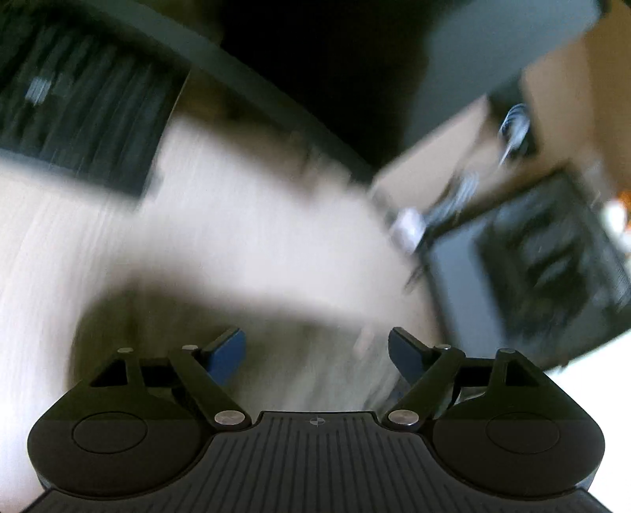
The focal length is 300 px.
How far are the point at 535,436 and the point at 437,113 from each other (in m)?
0.250

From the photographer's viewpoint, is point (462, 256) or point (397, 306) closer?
point (397, 306)

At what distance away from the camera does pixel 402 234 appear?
559 mm

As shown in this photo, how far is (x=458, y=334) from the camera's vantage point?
50.0cm

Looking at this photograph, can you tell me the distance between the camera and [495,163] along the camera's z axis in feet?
1.657

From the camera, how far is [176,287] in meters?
0.184

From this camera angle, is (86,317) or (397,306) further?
(397,306)

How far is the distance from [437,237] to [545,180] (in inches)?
10.74

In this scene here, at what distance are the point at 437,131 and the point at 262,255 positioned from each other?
0.195 metres

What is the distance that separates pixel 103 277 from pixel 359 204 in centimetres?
41.9

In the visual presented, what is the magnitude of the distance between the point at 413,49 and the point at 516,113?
36.0cm

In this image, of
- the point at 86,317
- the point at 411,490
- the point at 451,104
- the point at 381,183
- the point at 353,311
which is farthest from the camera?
the point at 381,183

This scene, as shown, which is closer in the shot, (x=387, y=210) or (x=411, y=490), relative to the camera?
(x=411, y=490)

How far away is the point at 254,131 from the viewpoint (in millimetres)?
338

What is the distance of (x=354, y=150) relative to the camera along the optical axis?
0.241m

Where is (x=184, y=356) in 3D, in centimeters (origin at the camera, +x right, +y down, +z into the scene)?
(-4.5, 3.0, 9.2)

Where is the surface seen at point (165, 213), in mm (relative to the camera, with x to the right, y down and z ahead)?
(-111, -40, 199)

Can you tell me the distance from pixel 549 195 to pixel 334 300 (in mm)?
484

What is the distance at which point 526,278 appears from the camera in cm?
44.3

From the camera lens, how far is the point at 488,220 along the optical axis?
1.716ft

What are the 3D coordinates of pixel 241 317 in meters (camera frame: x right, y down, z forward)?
(-0.055, 0.037, 0.216)

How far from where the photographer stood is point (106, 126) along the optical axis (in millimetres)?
141

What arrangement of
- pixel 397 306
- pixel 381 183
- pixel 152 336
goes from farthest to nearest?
1. pixel 381 183
2. pixel 397 306
3. pixel 152 336
